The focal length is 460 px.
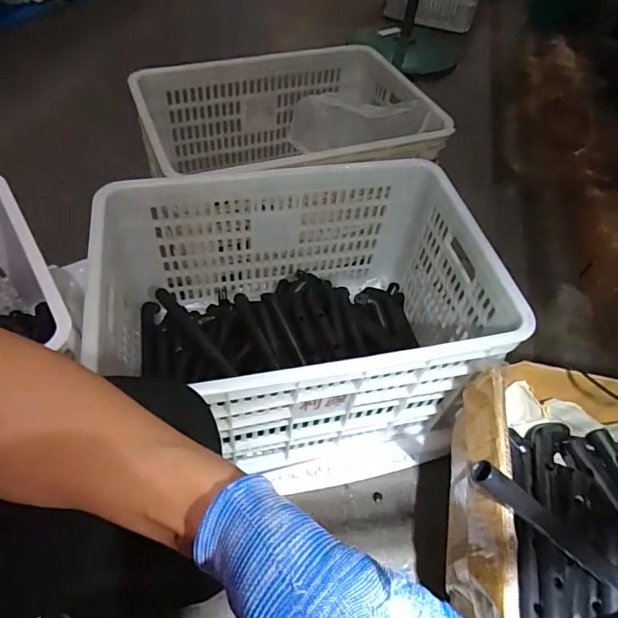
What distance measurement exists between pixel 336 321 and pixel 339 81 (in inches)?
25.36

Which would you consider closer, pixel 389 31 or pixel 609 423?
pixel 609 423

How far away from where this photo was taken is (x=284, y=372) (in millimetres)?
510

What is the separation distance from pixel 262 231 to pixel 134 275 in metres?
0.243

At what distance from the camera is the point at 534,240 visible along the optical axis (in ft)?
4.000

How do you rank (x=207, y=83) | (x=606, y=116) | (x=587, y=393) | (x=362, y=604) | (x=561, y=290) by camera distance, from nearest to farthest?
(x=362, y=604)
(x=587, y=393)
(x=207, y=83)
(x=561, y=290)
(x=606, y=116)

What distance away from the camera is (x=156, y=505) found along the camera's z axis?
0.213 m

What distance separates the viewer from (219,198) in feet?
2.400

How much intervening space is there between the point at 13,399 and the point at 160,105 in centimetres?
87.5

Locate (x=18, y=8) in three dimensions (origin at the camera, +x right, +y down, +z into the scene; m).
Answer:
(-1.101, -1.139, 1.707)

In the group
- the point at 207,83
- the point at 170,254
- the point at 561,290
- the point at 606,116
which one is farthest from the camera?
the point at 606,116

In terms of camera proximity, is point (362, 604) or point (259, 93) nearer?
point (362, 604)

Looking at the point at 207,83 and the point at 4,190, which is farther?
the point at 207,83

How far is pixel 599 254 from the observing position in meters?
1.139

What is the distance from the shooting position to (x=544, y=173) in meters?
1.512

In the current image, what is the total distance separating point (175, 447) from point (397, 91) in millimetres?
987

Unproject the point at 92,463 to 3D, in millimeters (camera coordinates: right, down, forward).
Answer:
(-107, 76, 225)

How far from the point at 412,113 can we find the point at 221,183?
1.368 feet

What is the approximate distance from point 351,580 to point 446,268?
0.655m

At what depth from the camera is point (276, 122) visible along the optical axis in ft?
3.598

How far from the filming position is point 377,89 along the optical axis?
3.324ft

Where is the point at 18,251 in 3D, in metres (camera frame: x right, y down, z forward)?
(-0.489, -0.097, 0.762)

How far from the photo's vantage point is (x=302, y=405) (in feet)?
2.013
